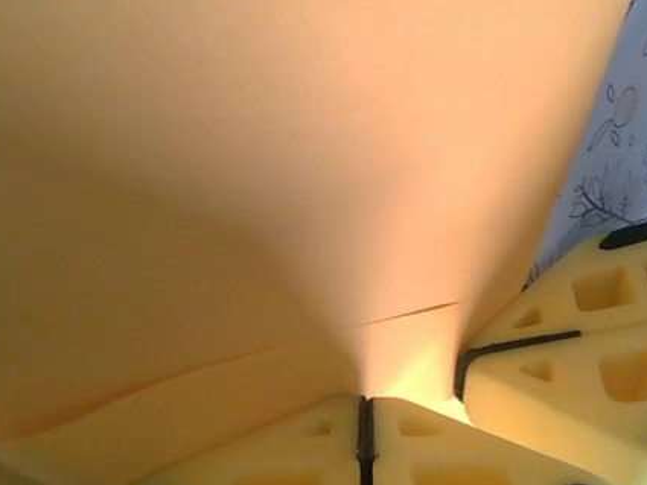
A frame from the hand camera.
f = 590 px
whats closer to the camera pixel <588, 136> or the paper at <288, 101>
Answer in a sentence. -> It looks like the paper at <288, 101> is nearer.
Which is the more faraway one, pixel <626, 306> or pixel <448, 82>? Answer in a sentence. -> The more distant is pixel <626, 306>.
Tell me the distance from the viewpoint to pixel <168, 227>. Answer in a sentence. -> That's 2.4 inches.
Does the camera see pixel <232, 101> at a greater distance than pixel <318, 365>? -> No
Estimate the camera's range to pixel <230, 364>. Tell me briefly. -> Close to 2.9 inches.
